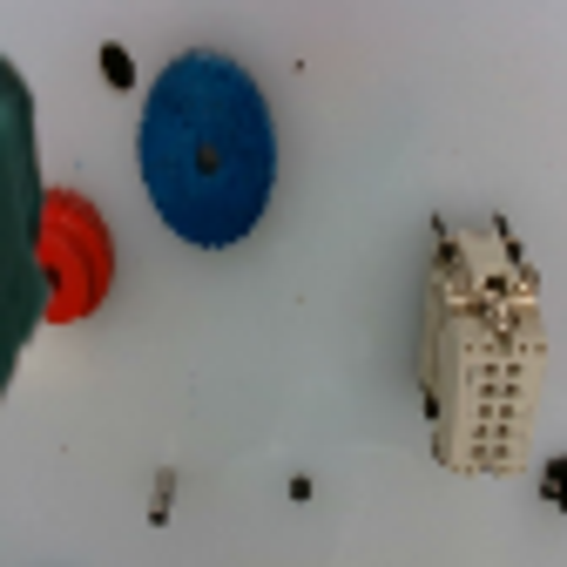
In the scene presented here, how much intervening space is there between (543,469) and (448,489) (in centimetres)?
6.3

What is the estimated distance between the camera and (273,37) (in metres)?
0.238

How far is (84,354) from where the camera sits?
310 millimetres

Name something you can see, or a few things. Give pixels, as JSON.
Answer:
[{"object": "blue gear", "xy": [205, 151]}]

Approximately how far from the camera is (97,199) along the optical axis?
0.280m

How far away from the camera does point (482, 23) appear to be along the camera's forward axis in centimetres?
22.5

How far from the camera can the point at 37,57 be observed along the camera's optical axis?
0.841 feet

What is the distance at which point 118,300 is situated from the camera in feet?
0.965

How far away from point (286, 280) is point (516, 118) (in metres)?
0.151

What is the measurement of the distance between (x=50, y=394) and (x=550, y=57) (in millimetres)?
367

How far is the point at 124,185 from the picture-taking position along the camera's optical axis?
0.904 feet

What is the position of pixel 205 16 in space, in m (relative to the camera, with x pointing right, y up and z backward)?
(-0.041, 0.139, -0.239)

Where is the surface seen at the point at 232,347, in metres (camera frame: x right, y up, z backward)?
(-0.031, -0.037, -0.298)

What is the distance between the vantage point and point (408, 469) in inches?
12.47

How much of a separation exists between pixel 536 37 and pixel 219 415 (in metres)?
0.283
